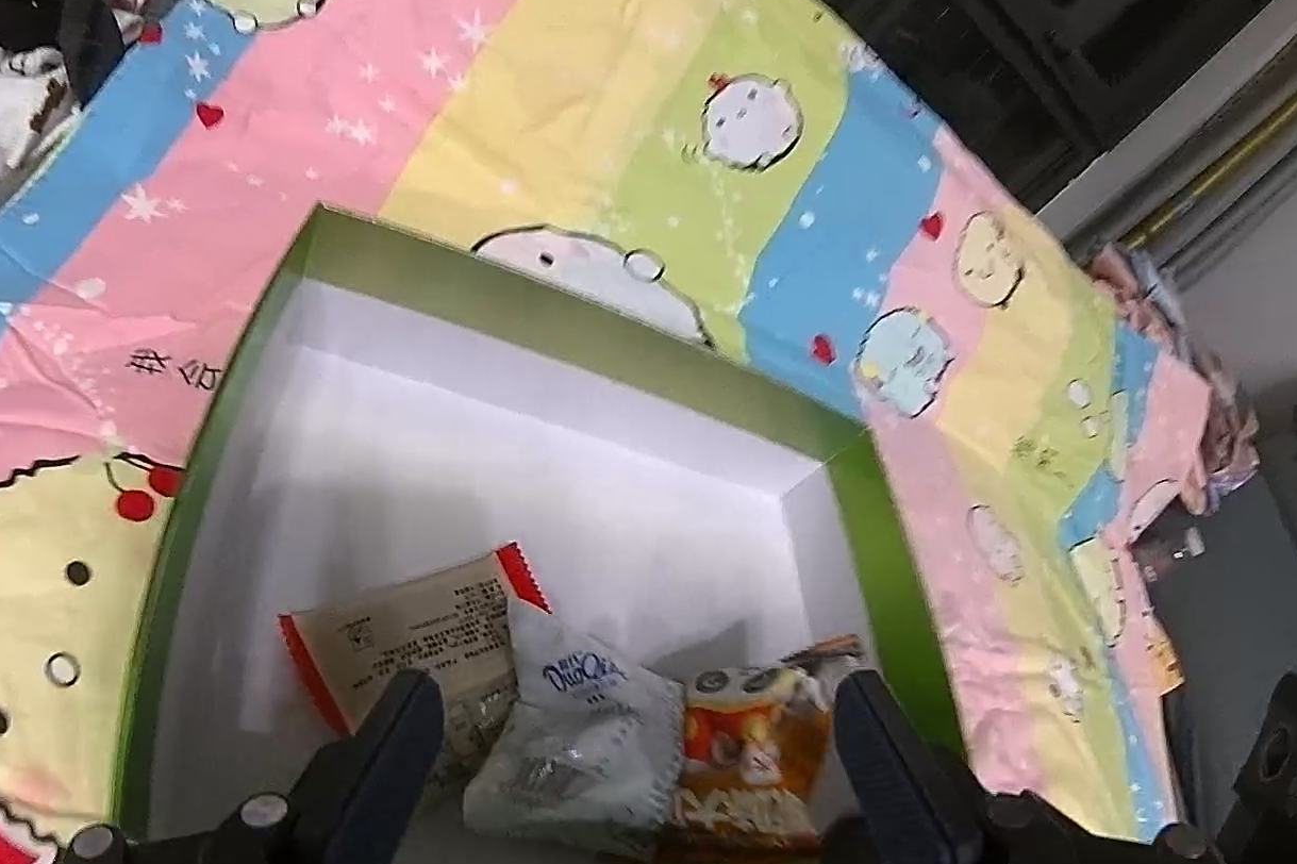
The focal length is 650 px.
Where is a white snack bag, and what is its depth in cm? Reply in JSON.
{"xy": [582, 764], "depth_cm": 15.8}
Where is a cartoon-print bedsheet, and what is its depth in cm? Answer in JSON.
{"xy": [441, 38], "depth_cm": 29.0}
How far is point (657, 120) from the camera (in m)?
0.364
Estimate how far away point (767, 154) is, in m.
0.403
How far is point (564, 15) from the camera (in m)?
0.309
